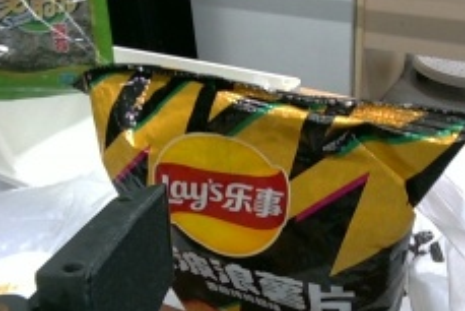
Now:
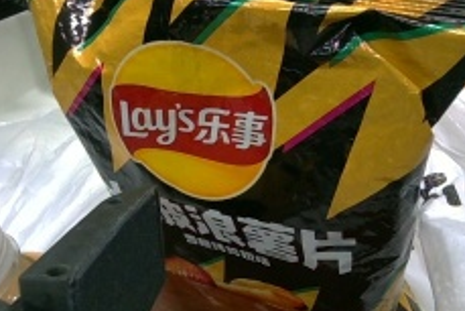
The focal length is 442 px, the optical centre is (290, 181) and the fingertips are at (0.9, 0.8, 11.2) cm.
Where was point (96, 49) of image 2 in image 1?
[144, 134]
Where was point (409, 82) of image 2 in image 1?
[395, 174]
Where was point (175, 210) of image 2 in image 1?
[201, 262]
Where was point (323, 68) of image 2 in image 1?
[329, 159]
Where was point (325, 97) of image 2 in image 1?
[330, 181]
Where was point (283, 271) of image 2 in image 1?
out of view
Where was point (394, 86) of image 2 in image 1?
[384, 177]
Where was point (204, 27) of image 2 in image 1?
[235, 125]
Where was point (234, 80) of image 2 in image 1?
[257, 164]
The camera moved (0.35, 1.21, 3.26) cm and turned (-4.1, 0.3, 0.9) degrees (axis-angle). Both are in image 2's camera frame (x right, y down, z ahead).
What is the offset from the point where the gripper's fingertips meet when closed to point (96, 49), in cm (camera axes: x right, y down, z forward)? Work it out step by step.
Same point in image 1: (144, 134)
Lens distortion: small
Without the rotation = (144, 134) rotated by (4.1, -0.3, -0.9) degrees = (139, 104)
Shift in y = 104 - 49 = 55 px
Pixels from centre = 104 - 181 = -77 px
Depth = (focal length * move down - pixels from centre * move ahead) / shift = (442 * 1.21 - (-77) * 3.26) / 55 = (534.82 - (-251.02)) / 55 = 785.84 / 55 = 14.3 cm
Right of the camera = (x - centre x) * depth / focal length = (96 - 290) * 14.3 / 442 = -6.3 cm
Down from the camera = (y - centre y) * depth / focal length = (49 - 181) * 14.3 / 442 = -4.3 cm
Offset = (right, down, depth) - fingertips = (-6.3, -4.3, 14.3) - (0.9, 0.8, 11.2) = (-7.2, -5.1, 3.1) cm
Would the fingertips close on that exact spot? no
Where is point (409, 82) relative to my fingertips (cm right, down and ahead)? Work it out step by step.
Same point in image 1: (395, 174)
Lens distortion: small
Without the rotation = (395, 174) rotated by (4.1, -0.3, -0.9) degrees = (393, 141)
Shift in y = 141 - 82 = 59 px
Pixels from centre = 141 - 181 = -40 px
Depth = (focal length * move down - pixels from centre * move ahead) / shift = (442 * 1.21 - (-40) * 3.26) / 59 = (534.82 - (-130.4)) / 59 = 665.22 / 59 = 11.3 cm
Right of the camera = (x - centre x) * depth / focal length = (409 - 290) * 11.3 / 442 = 3.0 cm
Down from the camera = (y - centre y) * depth / focal length = (82 - 181) * 11.3 / 442 = -2.5 cm
Offset = (right, down, depth) - fingertips = (3.0, -2.5, 11.3) - (0.9, 0.8, 11.2) = (2.1, -3.3, 0.1) cm
Would the fingertips close on that exact spot? no
